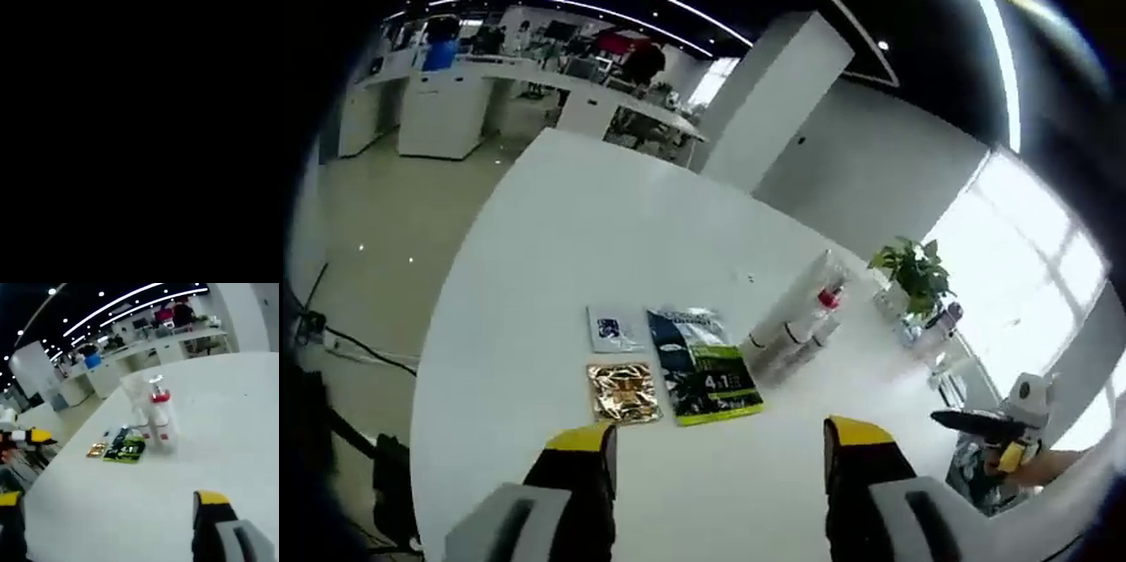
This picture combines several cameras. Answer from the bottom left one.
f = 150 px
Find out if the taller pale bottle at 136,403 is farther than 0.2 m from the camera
Yes.
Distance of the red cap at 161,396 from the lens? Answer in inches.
11.7 in.
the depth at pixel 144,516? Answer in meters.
0.227 m.
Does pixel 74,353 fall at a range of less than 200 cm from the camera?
No.
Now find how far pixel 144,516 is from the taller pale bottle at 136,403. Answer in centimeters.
23.1 cm.
